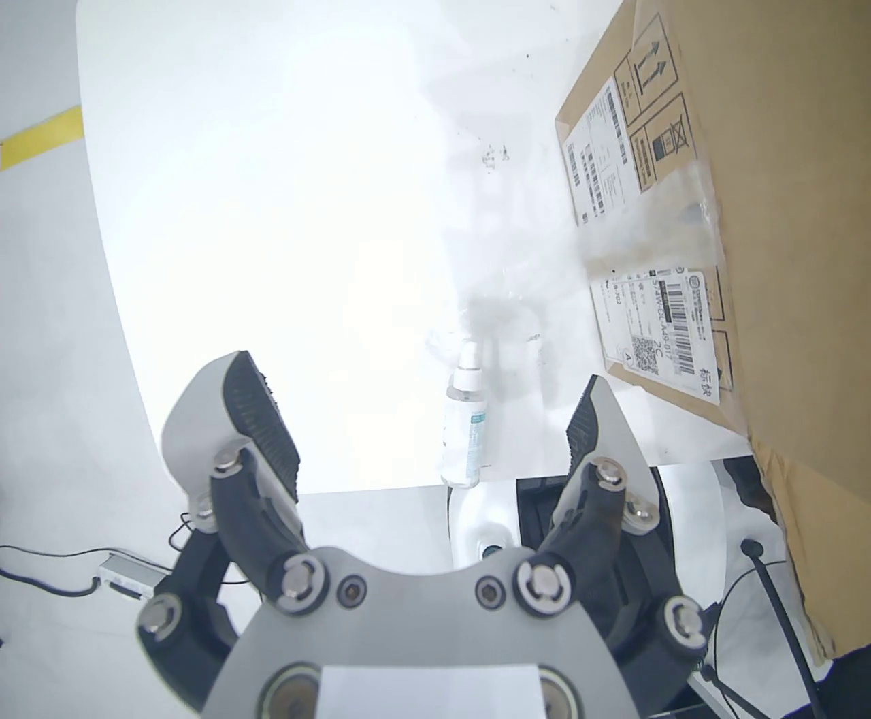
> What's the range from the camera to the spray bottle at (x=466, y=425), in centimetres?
It's roughly 29.5 centimetres from the lens.
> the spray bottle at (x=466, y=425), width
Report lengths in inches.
1.5 inches, roughly.
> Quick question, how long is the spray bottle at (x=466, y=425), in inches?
It comes to about 5.5 inches.
